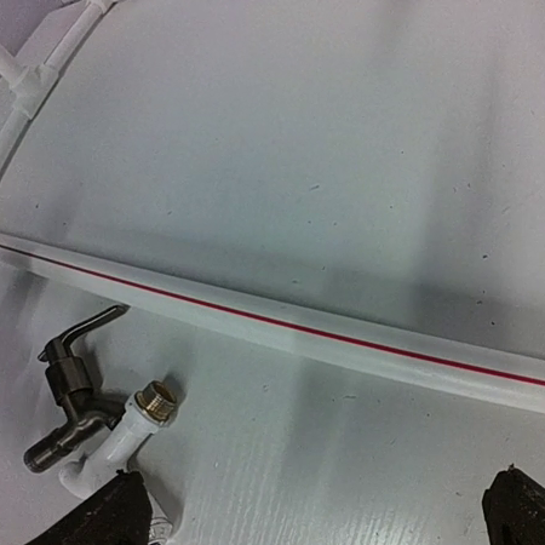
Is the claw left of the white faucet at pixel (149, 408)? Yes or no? No
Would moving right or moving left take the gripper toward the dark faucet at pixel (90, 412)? Left
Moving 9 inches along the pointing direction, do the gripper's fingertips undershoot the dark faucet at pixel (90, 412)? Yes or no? No
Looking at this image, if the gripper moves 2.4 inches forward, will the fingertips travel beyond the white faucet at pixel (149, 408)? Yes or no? No
